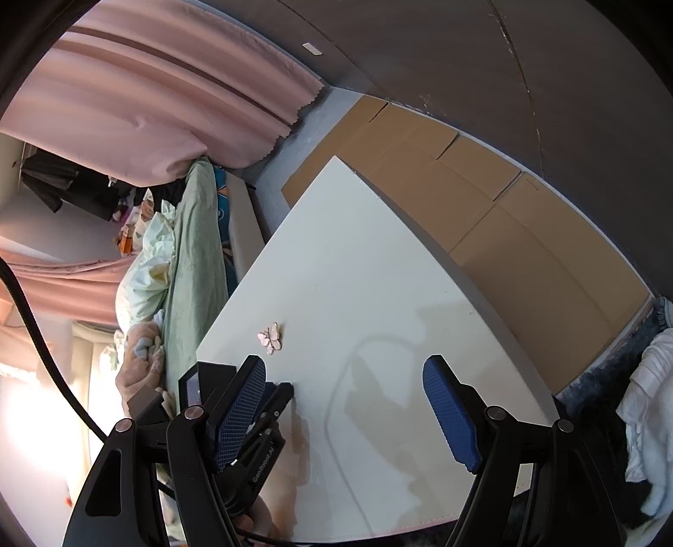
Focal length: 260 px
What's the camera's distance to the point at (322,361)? I'd say 22.8 cm.
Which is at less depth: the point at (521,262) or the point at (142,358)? The point at (521,262) is in front.
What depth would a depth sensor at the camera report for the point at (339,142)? Maybe 110.0 cm.
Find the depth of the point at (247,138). Close to 137.1 cm.
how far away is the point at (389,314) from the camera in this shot I'd estimate 19.2 cm.
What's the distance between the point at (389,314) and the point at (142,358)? 72.5 cm or so.
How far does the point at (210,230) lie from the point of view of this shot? The point at (210,230) sits about 85.3 cm away.
